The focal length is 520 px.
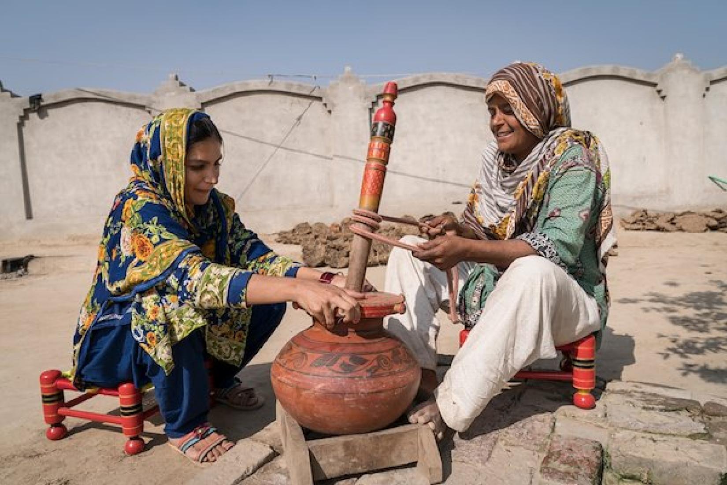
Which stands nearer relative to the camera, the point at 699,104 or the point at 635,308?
the point at 635,308

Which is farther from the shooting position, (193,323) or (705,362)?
(705,362)

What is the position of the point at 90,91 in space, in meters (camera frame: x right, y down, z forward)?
(-6.76, -3.72, 12.78)

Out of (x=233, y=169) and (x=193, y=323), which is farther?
(x=233, y=169)

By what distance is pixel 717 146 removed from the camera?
1246cm

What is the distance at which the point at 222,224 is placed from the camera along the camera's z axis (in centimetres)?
301

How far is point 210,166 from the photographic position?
2.66 meters

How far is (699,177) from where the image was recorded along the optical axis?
12.4 m

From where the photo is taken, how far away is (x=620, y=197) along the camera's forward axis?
1241cm

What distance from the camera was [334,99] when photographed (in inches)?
492

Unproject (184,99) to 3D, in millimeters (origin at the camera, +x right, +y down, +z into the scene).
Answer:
(-4379, -3485, 12625)

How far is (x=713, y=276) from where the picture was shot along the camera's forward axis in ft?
22.0

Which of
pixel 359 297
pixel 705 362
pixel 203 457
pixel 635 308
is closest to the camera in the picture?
pixel 359 297

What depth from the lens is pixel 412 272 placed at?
2834mm

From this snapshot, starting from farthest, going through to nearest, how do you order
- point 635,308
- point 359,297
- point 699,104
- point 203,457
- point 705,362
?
point 699,104 > point 635,308 > point 705,362 > point 203,457 > point 359,297

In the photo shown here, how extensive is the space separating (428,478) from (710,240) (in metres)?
9.89

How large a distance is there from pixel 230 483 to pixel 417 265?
1.45m

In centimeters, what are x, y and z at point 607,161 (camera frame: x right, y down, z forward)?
(124, -41, 263)

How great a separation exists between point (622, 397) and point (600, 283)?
1.93 feet

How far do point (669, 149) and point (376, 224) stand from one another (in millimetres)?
12827

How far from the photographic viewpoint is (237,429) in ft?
9.43

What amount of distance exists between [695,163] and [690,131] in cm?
77

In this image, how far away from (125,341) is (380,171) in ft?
4.99
